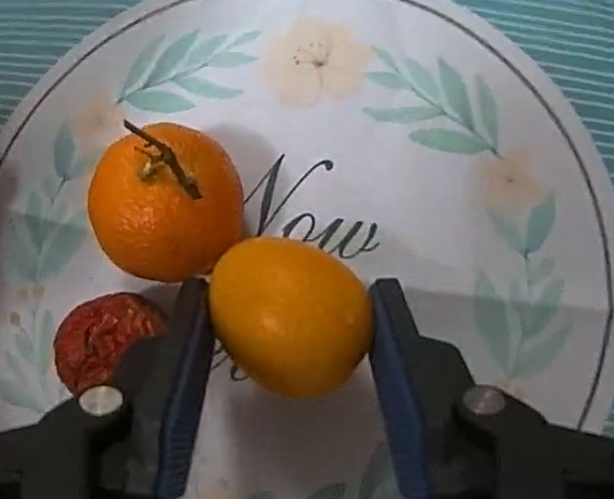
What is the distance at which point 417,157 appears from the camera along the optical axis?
0.503 feet

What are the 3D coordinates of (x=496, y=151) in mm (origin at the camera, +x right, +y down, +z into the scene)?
(54, -26, 151)

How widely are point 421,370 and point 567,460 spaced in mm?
31

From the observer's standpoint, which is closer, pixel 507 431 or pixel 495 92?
pixel 507 431

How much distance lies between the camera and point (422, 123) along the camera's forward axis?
0.155 m

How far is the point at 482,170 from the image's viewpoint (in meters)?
0.151

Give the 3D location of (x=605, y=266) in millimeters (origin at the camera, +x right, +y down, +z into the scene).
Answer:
(83, 8, 142)

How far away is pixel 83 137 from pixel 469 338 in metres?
0.129

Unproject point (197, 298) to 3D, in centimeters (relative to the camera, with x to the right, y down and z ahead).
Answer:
(-2.2, 1.0, 11.3)

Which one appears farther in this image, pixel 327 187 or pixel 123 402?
pixel 327 187

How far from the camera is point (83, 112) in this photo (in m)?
0.167

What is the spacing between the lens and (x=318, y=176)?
155mm

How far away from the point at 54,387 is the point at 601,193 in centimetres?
16.7

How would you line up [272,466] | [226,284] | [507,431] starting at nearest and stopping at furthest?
[507,431] < [226,284] < [272,466]

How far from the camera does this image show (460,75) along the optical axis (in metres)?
0.157

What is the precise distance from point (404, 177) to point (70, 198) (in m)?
0.100

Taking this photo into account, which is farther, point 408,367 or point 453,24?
point 453,24

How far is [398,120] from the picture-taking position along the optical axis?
0.512ft

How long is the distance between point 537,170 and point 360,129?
0.053 metres

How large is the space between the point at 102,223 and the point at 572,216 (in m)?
0.125

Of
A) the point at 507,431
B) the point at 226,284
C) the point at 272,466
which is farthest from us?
the point at 272,466

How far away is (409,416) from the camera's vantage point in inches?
3.50

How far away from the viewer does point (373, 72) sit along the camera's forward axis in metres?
0.160
